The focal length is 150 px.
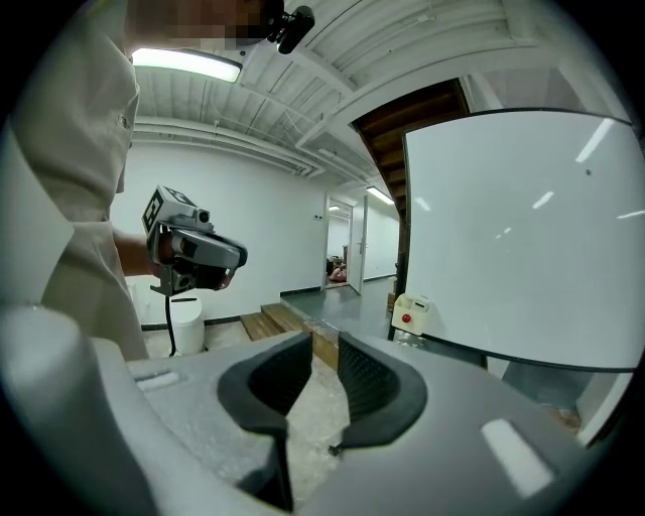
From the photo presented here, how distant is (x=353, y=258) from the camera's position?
132.87 inches

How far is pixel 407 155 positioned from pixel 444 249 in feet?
1.43

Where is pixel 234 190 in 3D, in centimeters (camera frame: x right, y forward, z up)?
(-132.0, 194.1, 95.9)

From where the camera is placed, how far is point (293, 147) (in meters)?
2.22

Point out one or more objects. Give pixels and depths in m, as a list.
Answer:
- eraser (410, 311): 0.458 m

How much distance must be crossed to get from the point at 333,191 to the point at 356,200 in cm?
81.0

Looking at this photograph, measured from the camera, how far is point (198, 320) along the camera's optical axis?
3.857ft

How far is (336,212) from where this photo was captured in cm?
453.2

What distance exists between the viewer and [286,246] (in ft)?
8.29

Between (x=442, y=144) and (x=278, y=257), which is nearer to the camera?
(x=442, y=144)

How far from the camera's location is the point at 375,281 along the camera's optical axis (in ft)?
14.15

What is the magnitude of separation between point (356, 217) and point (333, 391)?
3.17m

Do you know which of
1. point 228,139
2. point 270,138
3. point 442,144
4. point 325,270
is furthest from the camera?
point 325,270

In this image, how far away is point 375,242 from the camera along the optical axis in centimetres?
437.6

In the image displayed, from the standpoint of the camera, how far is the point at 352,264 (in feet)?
11.27

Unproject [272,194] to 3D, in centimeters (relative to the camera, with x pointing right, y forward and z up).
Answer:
(-84.8, 232.5, 102.5)

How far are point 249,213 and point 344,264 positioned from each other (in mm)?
2986

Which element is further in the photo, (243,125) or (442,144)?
(243,125)
